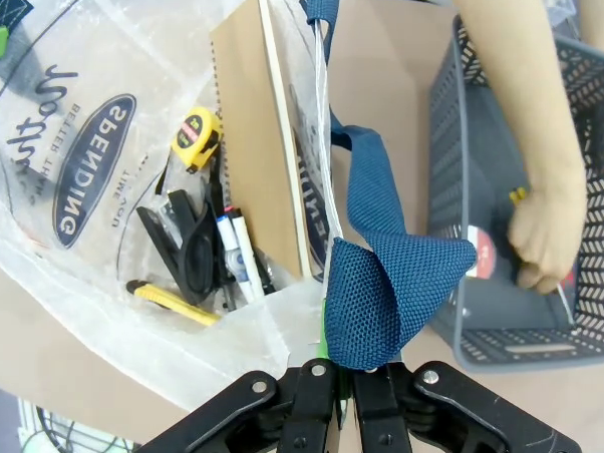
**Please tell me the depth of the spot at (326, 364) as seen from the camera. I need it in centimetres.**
10.8

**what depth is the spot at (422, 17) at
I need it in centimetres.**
39.8

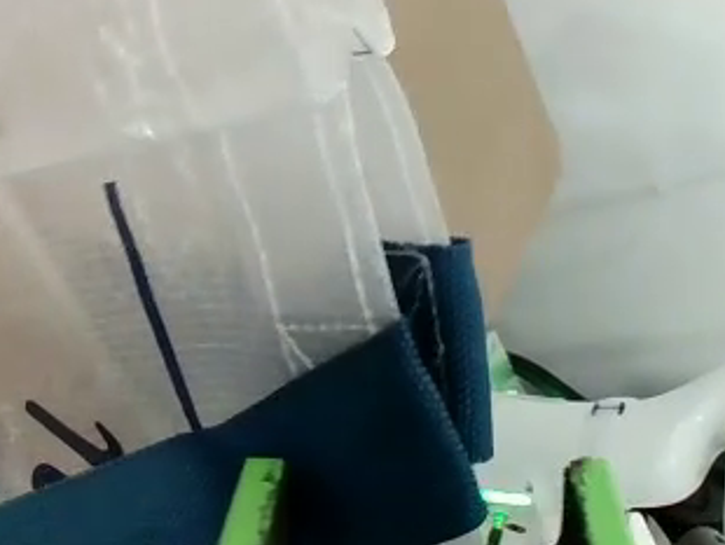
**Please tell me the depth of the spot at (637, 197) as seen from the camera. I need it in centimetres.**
130.3

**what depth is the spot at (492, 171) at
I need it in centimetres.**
70.5

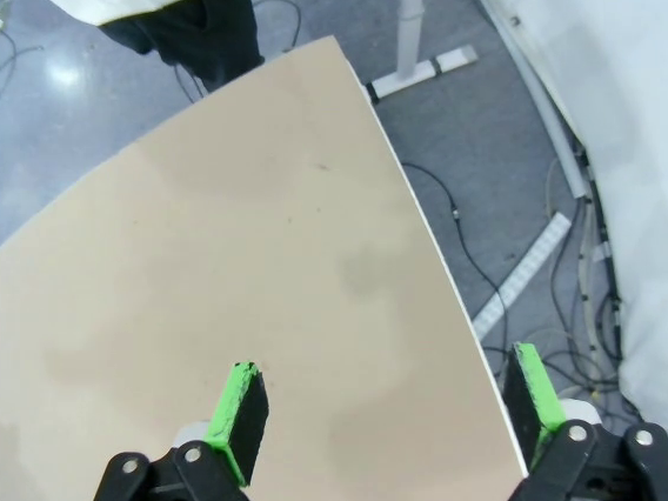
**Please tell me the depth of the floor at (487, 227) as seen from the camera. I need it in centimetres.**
132.5

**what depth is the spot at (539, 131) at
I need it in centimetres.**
131.9

